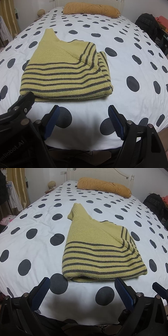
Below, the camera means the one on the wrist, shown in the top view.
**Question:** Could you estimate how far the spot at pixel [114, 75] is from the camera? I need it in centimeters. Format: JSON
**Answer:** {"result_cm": 25.9}

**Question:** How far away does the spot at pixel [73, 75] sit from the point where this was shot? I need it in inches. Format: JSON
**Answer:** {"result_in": 7.7}

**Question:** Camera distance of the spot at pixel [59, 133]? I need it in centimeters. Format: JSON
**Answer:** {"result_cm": 17.8}

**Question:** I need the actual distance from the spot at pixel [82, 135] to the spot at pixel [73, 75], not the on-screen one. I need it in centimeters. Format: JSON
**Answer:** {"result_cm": 16.2}

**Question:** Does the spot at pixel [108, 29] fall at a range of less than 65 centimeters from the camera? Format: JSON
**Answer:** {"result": true}

